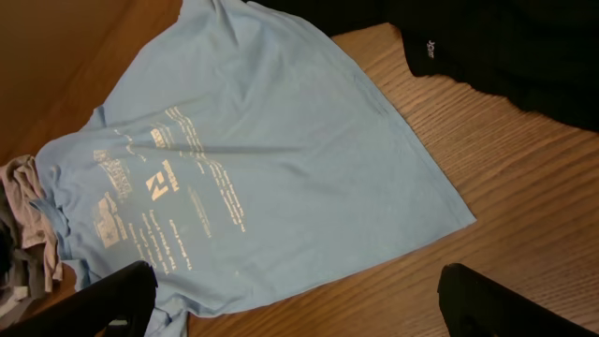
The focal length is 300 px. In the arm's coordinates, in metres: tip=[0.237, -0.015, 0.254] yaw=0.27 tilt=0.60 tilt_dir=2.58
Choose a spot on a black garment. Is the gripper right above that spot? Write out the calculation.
Black garment: pixel (517, 46)
Where the gripper would land: (398, 200)
Error right in the picture: about 0.103 m
Error up in the picture: about 0.143 m
Picture right, in the arm's axes = (cos(yaw), sin(yaw)) = (cos(0.27), sin(0.27)) = (0.964, 0.267)
Picture up, in the arm's axes = (-sin(yaw), cos(yaw)) = (-0.267, 0.964)
Move = error right * picture right + error up * picture up = 0.103 * (0.964, 0.267) + 0.143 * (-0.267, 0.964) = (0.061, 0.165) m
Goal = tip + move = (0.237, -0.015) + (0.061, 0.165) = (0.298, 0.150) m
Length of the move = sqrt(0.061^2 + 0.165^2) = 0.176 m
Lined up (within 0.02 m)? 0.176 >= 0.02, so no
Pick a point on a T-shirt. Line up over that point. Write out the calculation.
T-shirt: pixel (246, 173)
Where the gripper would land: (398, 200)
Error right in the picture: about -0.204 m
Error up in the picture: about 0.027 m
Picture right, in the arm's axes = (cos(yaw), sin(yaw)) = (cos(0.27), sin(0.27)) = (0.964, 0.267)
Picture up, in the arm's axes = (-sin(yaw), cos(yaw)) = (-0.267, 0.964)
Move = error right * picture right + error up * picture up = -0.204 * (0.964, 0.267) + 0.027 * (-0.267, 0.964) = (-0.204, -0.028) m
Goal = tip + move = (0.237, -0.015) + (-0.204, -0.028) = (0.033, -0.043) m
Length of the move = sqrt((-0.204)^2 + (-0.028)^2) = 0.206 m
Lined up already (within 0.02 m)? 0.206 >= 0.02, so no
